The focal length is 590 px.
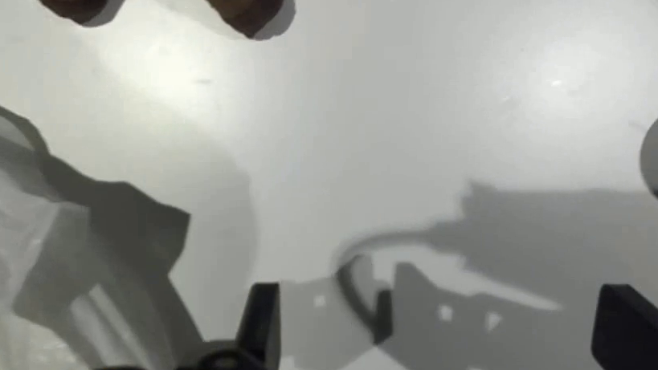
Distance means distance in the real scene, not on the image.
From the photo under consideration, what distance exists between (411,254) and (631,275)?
0.373 feet

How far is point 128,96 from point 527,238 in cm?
21.5

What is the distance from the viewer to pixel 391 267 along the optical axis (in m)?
0.30

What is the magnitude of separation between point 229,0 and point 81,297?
0.14 metres

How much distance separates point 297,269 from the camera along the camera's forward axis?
305 mm

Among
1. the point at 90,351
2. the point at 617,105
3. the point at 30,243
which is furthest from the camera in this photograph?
the point at 617,105

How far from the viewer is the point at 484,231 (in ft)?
0.99

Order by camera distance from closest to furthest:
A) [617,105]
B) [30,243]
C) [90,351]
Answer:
[30,243] < [90,351] < [617,105]

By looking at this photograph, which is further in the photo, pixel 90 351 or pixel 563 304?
pixel 563 304

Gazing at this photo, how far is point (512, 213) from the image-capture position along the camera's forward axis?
300 mm

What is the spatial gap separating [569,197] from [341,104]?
12.5 centimetres

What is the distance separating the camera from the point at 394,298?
30.5 cm

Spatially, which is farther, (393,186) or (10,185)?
(393,186)

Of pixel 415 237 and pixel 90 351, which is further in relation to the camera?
pixel 415 237

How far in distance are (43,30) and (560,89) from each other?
0.847 feet

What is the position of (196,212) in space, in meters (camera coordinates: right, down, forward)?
(-0.069, 0.014, 0.304)

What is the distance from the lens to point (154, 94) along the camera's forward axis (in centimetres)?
30.0

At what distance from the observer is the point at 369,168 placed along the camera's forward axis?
300mm

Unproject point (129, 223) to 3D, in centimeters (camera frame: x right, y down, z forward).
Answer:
(-10.4, 2.0, 30.6)

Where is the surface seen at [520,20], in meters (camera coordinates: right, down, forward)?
(0.093, -0.080, 0.293)

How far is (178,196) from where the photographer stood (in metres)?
0.30

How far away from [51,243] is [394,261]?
0.532 feet

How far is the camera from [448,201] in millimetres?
301
